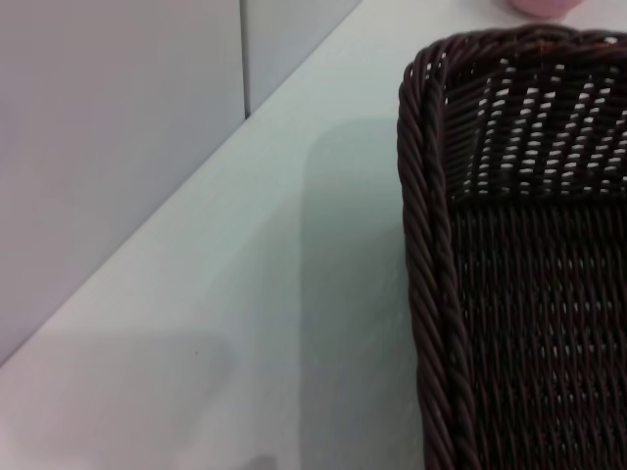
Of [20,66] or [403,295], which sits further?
[403,295]

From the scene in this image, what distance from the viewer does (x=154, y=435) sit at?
0.844 feet

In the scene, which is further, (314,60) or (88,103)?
(314,60)

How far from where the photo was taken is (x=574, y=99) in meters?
0.271

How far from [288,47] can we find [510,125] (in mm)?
131

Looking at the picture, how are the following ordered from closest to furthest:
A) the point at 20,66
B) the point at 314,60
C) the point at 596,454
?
1. the point at 20,66
2. the point at 596,454
3. the point at 314,60

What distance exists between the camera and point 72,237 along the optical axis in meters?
0.258

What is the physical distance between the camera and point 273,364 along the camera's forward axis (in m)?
0.275

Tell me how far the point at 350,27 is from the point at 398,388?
23.2cm

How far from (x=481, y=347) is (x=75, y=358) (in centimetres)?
18.5

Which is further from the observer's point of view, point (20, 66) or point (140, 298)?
point (140, 298)

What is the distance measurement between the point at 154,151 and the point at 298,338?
0.110 m

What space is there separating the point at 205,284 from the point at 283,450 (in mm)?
86

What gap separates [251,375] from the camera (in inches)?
10.72

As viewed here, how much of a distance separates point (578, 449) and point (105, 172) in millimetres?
235

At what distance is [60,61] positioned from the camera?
198 mm

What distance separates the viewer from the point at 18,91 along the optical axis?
19.0cm

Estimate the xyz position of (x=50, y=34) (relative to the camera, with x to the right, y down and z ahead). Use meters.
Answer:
(-0.080, -0.064, 0.189)

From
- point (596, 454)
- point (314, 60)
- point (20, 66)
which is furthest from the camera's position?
point (314, 60)

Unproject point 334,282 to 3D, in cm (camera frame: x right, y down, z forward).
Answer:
(1.4, 2.2, 29.7)

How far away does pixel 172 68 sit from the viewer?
0.834 ft

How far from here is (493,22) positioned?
15.76 inches

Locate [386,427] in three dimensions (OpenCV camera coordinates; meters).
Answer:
(0.035, 0.084, 0.266)
